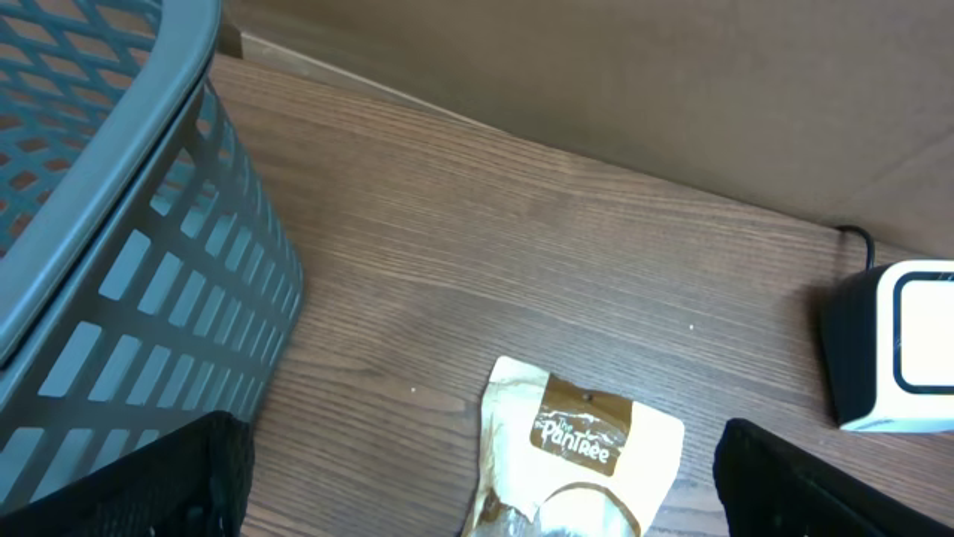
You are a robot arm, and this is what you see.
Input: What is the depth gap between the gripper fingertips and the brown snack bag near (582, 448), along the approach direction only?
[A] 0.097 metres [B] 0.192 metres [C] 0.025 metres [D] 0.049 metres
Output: [B] 0.192 metres
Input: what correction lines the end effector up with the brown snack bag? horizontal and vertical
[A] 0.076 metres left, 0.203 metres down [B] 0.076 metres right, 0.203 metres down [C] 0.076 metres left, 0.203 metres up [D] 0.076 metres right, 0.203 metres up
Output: [B] 0.076 metres right, 0.203 metres down
